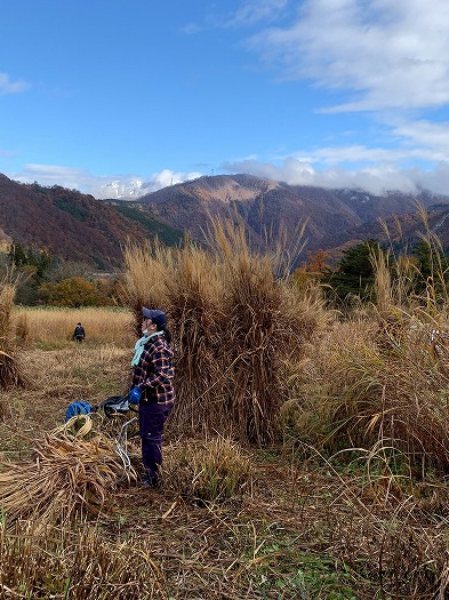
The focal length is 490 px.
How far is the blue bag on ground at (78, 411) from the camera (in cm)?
555.5
